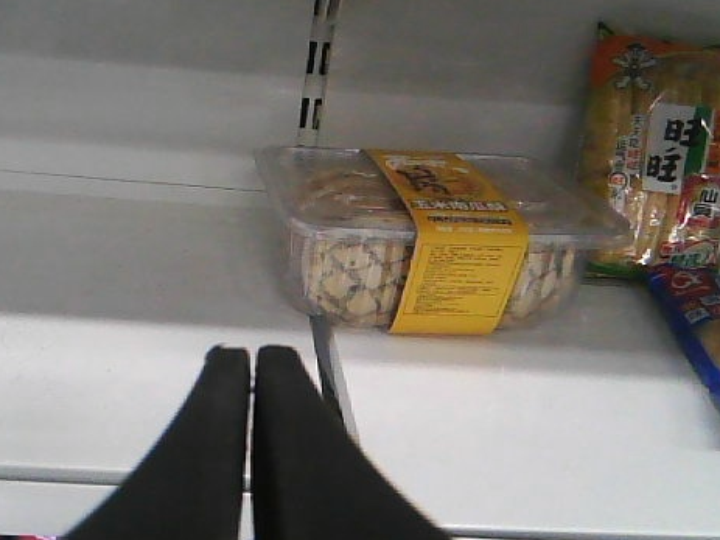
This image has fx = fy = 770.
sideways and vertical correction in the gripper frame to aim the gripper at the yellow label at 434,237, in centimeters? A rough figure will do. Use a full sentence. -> It's 11 cm right and 12 cm down in the gripper's frame.
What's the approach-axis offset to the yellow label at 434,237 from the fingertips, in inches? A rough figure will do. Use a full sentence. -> The axial distance from the jaws to the yellow label at 434,237 is 13 in.
